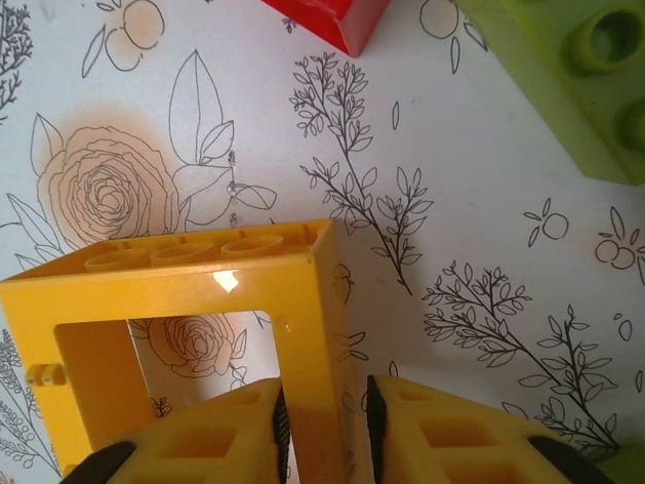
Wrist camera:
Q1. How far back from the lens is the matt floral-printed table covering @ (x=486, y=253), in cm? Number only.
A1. 9

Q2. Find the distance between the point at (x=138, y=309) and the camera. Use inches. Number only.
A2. 3

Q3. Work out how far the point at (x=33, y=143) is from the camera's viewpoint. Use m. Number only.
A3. 0.10

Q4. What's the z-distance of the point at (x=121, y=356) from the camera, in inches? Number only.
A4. 4

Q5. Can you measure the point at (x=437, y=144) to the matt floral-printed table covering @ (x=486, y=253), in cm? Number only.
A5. 3

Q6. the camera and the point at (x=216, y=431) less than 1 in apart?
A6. no

